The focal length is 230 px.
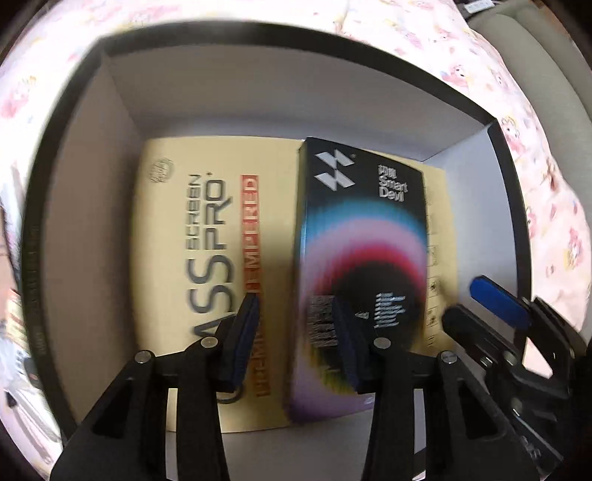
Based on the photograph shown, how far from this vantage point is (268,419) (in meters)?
0.12

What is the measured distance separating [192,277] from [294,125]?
11.8cm

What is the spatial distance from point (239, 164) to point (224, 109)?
38mm

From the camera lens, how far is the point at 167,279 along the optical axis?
11.5 centimetres

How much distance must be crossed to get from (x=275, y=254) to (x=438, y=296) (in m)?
0.14

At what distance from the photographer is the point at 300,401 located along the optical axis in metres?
0.12

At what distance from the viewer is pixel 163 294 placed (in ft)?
0.37

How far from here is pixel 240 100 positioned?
0.378 ft

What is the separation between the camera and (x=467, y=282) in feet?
0.53

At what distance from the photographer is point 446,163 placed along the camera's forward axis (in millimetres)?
176

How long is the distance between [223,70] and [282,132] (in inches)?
2.64

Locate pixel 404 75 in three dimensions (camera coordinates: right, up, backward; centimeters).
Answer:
(6.2, 9.4, -9.5)

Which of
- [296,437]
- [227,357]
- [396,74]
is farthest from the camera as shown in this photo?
[296,437]

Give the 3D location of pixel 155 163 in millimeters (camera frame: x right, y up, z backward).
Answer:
(-88, 49, -119)

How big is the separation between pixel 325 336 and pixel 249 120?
0.14m

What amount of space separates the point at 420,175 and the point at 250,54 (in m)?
0.14

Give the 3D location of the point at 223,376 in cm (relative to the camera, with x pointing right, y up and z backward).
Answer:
(-2.5, -4.8, -6.7)

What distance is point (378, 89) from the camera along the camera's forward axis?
0.11 meters

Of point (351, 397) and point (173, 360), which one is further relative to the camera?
point (351, 397)

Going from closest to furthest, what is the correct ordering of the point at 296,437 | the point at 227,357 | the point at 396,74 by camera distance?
the point at 227,357 → the point at 396,74 → the point at 296,437

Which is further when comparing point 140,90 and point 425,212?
point 425,212

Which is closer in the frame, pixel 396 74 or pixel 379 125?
pixel 396 74

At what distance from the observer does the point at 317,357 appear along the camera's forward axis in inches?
4.71
